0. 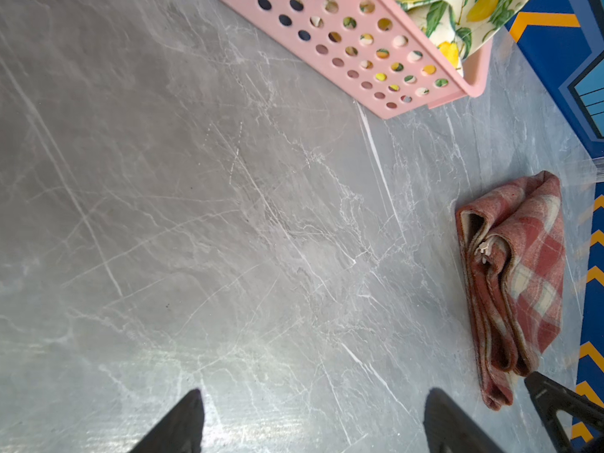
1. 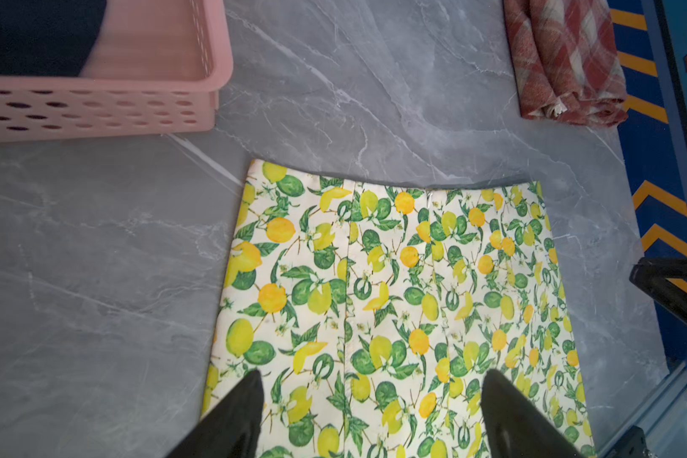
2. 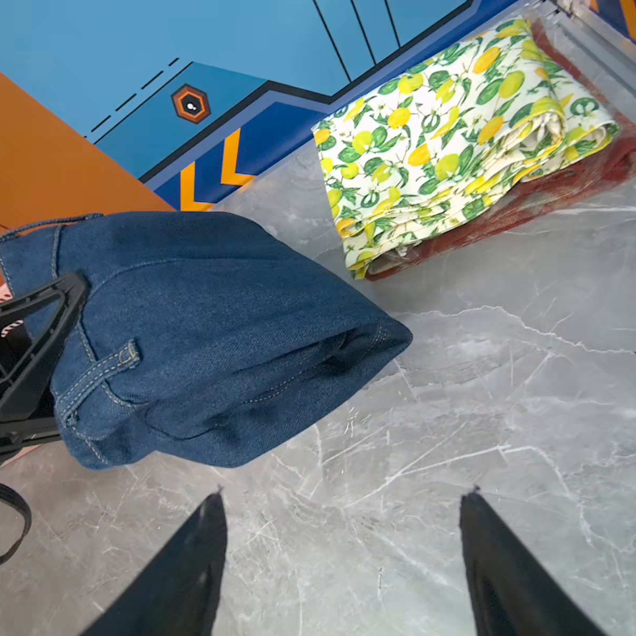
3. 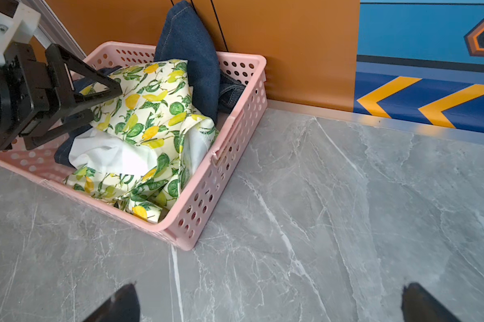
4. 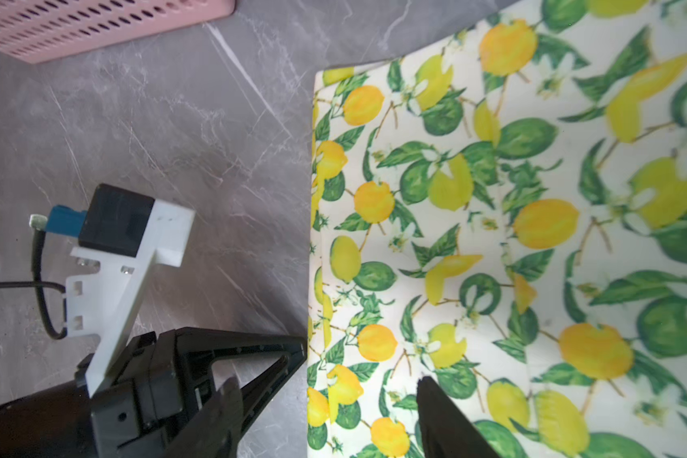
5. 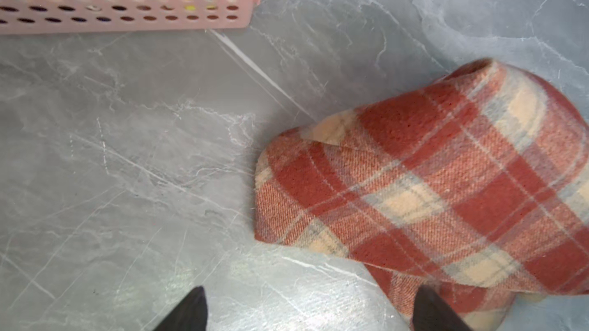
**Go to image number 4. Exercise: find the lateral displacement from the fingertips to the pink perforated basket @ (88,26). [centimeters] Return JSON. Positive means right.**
{"right_cm": -21.7}

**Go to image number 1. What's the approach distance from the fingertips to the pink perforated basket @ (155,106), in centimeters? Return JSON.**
{"answer_cm": 12.9}

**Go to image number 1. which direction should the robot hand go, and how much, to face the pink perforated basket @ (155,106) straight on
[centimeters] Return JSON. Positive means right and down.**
{"right_cm": -13.4, "down_cm": -6.9}

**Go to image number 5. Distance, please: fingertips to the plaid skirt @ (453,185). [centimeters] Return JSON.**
{"answer_cm": 12.6}

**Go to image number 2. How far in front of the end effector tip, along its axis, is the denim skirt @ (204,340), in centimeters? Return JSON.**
{"answer_cm": 10.8}

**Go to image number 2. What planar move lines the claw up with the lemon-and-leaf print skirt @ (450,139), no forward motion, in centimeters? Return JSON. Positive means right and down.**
{"right_cm": 9.8, "down_cm": -7.1}

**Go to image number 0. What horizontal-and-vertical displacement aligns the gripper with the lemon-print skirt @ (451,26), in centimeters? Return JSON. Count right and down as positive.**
{"right_cm": 8.5, "down_cm": -12.2}

